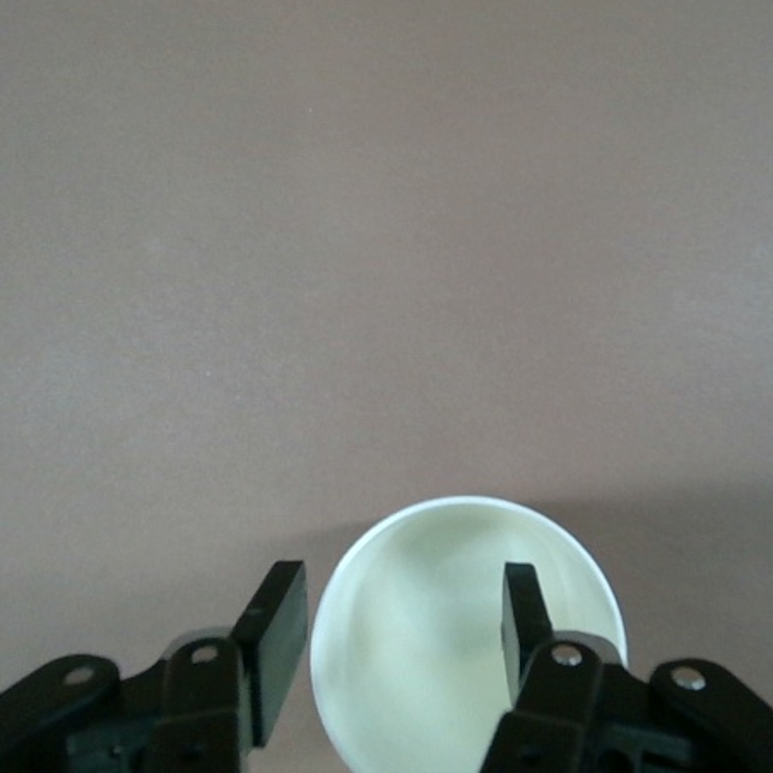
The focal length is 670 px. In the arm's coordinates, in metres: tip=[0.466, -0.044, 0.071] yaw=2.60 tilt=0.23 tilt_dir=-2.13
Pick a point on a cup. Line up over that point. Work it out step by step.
Cup: at (409, 666)
Going straight down, the gripper lands at: (412, 583)
Gap right in the picture ~ 0.000 m
Gap up in the picture ~ -0.022 m
Picture right, in the arm's axes = (cos(yaw), sin(yaw)) = (cos(2.60), sin(2.60)) = (-0.857, 0.516)
Picture up, in the arm's axes = (-sin(yaw), cos(yaw)) = (-0.516, -0.857)
Move = gap right * picture right + gap up * picture up = 0.000 * (-0.857, 0.516) + (-0.022) * (-0.516, -0.857) = (0.011, 0.019) m
New position = tip + move = (0.466, -0.044) + (0.011, 0.019) = (0.477, -0.025) m
Length of the move = sqrt(0.011**2 + 0.019**2) = 0.022 m
Lined up to begin with (within 0.02 m)? 0.022 >= 0.02, so no
